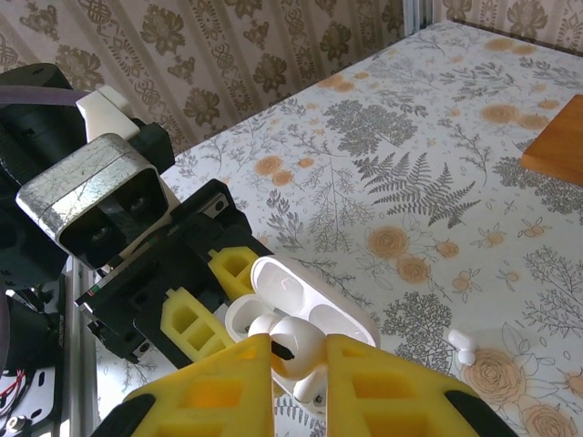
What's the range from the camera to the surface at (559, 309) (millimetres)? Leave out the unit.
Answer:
277
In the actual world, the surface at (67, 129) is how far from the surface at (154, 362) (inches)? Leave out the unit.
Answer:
9.5
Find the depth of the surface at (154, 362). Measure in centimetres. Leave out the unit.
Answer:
34.5
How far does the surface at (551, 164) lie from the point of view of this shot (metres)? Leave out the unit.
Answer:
0.353
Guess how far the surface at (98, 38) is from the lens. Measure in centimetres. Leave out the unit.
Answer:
52.1
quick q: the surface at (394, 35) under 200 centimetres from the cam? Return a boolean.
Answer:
True
